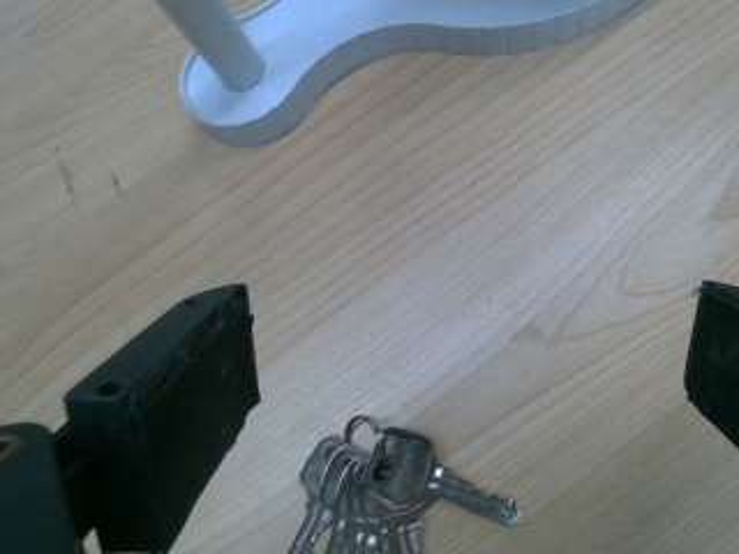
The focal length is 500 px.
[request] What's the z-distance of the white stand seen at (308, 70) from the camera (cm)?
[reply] 21.3 centimetres.
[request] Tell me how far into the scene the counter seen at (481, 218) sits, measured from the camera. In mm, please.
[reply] 187 millimetres.
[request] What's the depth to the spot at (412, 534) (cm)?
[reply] 16.0 centimetres.
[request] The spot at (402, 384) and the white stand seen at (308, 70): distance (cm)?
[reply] 13.5 centimetres.
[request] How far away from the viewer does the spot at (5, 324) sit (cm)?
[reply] 22.9 centimetres.
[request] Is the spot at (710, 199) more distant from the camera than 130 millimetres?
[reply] Yes.
